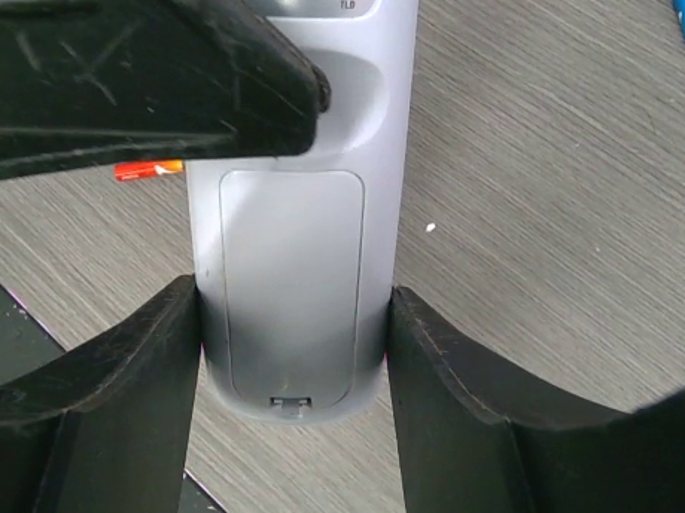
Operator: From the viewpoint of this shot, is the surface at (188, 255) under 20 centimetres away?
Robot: No.
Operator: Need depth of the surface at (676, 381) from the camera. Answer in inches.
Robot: 11.4 inches.
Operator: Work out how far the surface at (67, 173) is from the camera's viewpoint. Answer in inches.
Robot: 13.4 inches.
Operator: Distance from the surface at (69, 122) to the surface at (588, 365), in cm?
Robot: 27.7 centimetres.
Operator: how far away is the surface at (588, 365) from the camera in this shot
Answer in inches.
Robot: 11.6 inches.
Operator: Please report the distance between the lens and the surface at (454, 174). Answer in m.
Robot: 0.306 metres.
